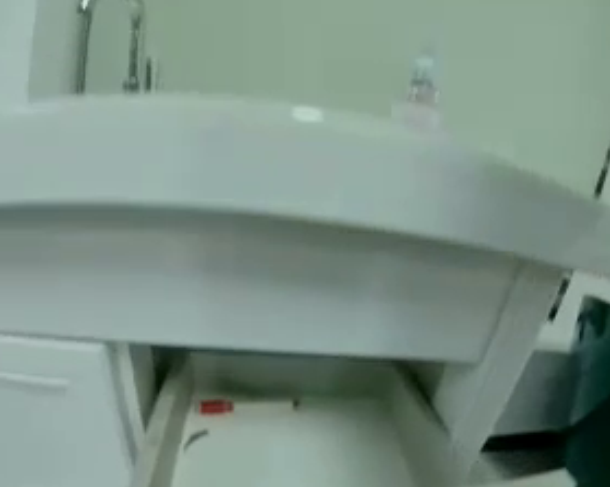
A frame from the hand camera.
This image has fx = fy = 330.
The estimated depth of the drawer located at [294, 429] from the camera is 12 inches.
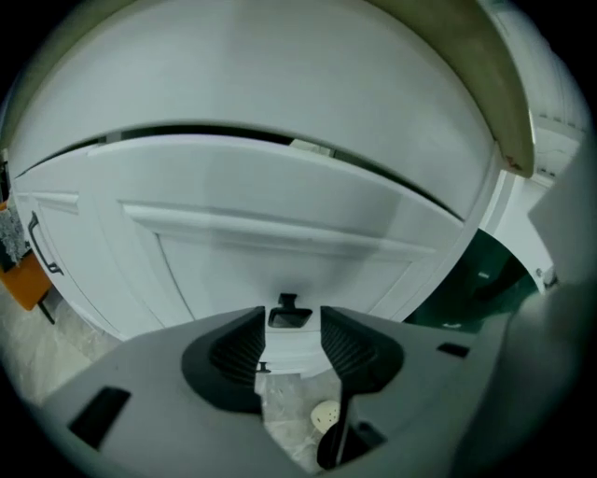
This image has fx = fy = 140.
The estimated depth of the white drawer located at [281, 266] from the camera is 3 inches.
